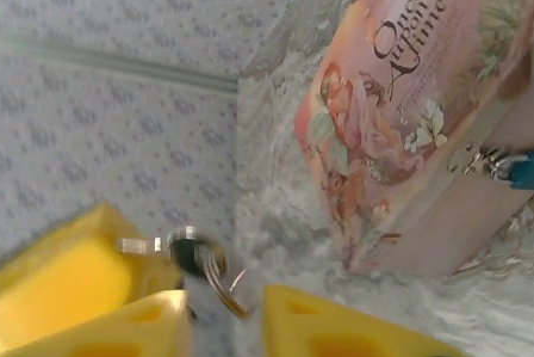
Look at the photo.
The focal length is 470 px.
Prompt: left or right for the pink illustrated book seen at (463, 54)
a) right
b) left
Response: a

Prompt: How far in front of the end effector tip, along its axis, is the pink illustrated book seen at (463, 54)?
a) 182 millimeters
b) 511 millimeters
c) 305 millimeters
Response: a

